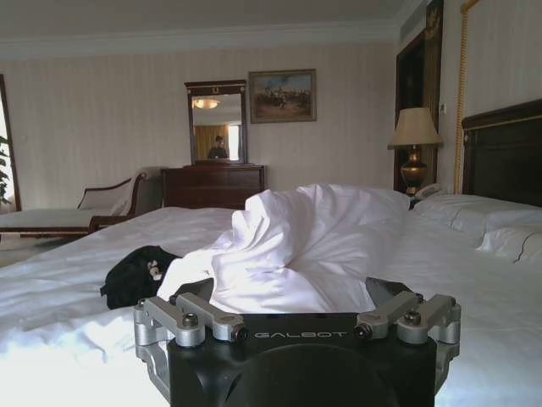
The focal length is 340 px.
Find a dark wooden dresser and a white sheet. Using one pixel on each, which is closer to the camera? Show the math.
Dark wooden dresser: at (217, 186), depth ~ 370.4 cm
White sheet: at (495, 370), depth ~ 57.7 cm
Comparison: 57.7 < 370.4
Closer: white sheet
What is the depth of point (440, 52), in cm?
272.4
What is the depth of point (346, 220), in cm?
106.2
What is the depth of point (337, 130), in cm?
401.5
